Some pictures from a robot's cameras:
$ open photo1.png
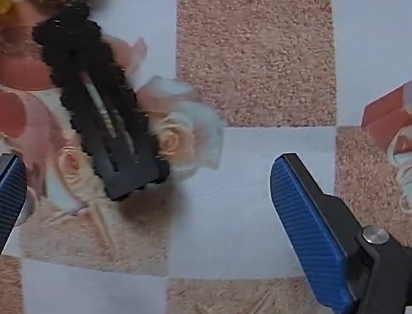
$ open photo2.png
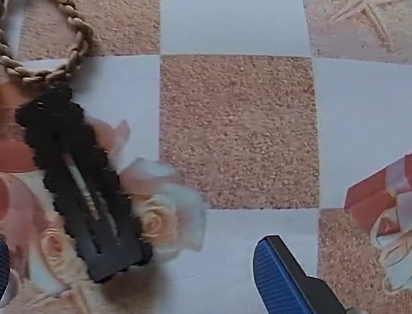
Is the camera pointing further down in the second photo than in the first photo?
no

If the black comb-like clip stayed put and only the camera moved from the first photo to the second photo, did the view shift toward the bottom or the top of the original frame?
the top

